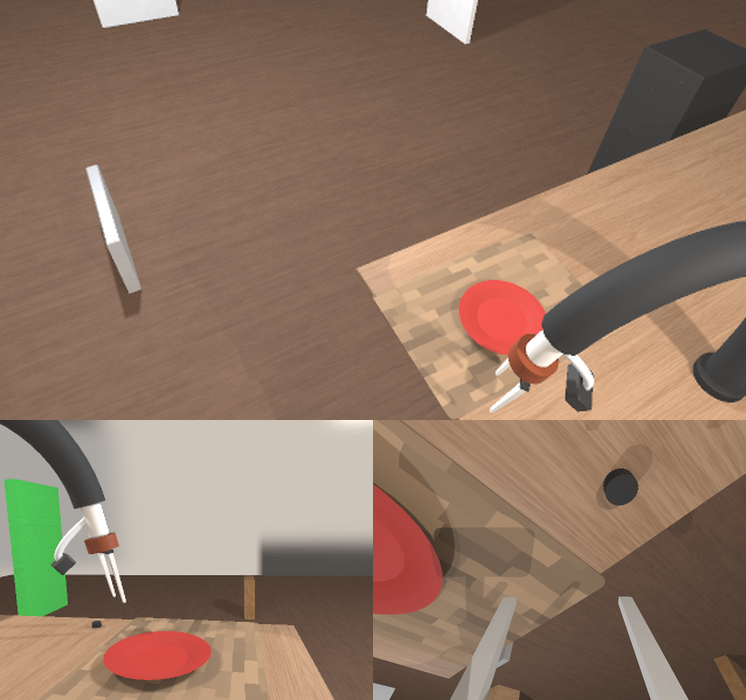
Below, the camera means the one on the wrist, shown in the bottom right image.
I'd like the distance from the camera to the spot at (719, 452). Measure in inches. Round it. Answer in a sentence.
The distance between the lens and the spot at (719, 452) is 5 inches.

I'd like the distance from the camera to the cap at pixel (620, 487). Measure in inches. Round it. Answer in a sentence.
The distance between the lens and the cap at pixel (620, 487) is 5 inches.

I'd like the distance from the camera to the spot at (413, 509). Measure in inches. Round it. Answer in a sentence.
The distance between the lens and the spot at (413, 509) is 6 inches.

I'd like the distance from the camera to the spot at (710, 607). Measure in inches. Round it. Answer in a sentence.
The distance between the lens and the spot at (710, 607) is 51 inches.

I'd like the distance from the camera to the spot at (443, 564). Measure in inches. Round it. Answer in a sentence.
The distance between the lens and the spot at (443, 564) is 8 inches.

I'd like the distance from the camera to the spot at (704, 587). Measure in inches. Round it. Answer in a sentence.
The distance between the lens and the spot at (704, 587) is 46 inches.

